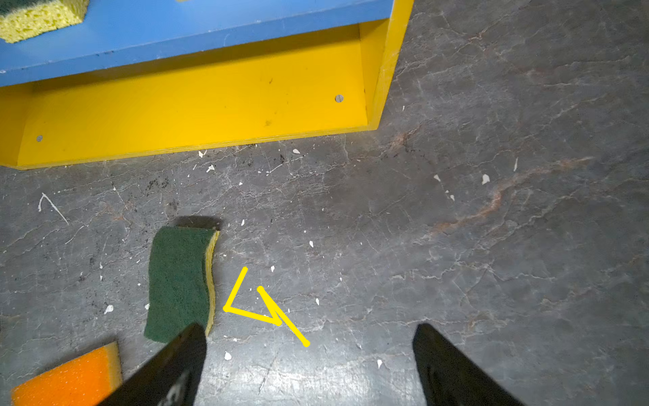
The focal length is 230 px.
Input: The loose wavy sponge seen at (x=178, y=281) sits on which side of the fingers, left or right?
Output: left
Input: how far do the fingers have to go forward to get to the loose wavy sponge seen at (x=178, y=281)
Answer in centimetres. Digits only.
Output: 12.1
